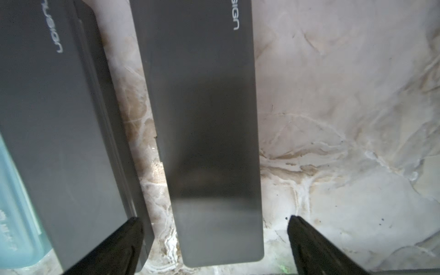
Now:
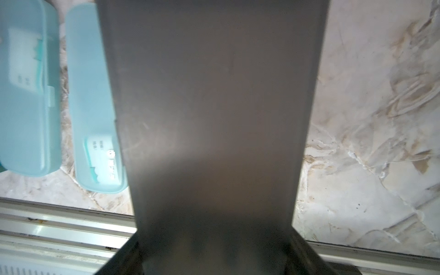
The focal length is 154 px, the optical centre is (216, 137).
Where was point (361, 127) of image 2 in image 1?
[382, 113]
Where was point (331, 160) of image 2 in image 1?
[341, 167]
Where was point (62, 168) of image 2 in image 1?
out of view
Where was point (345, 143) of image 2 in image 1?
[360, 140]
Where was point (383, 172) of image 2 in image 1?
[415, 173]
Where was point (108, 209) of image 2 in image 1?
out of view
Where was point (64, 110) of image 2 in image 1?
out of view
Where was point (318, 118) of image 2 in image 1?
[317, 109]
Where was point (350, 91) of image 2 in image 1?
[364, 60]
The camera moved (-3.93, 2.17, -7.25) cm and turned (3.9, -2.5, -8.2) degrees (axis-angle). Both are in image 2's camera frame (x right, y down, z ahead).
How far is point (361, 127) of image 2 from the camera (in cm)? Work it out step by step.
Same point in image 1: (382, 113)
Lens distortion: small
Without the rotation = (382, 113) rotated by (-3.9, 2.5, 8.2) degrees = (398, 148)
Disparity in x = 398 - 361 = 37 px
Pixels from centre = 398 - 216 = 182 px
Depth = (focal length * move right - pixels from centre * move ahead) / disparity = (154 * (-3.93) - 182 * (-7.25)) / 37 = (-605.22 - (-1319.5)) / 37 = 714.28 / 37 = 19.3 cm
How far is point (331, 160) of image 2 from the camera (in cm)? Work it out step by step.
Same point in image 1: (341, 167)
Lens distortion: small
Without the rotation = (341, 167) rotated by (-3.9, 2.5, 8.2) degrees = (349, 199)
Disparity in y = 199 - 160 = 39 px
Pixels from centre = 199 - 137 = 62 px
Depth = (focal length * move down - pixels from centre * move ahead) / disparity = (154 * 2.17 - 62 * (-7.25)) / 39 = (334.18 - (-449.5)) / 39 = 783.68 / 39 = 20.1 cm
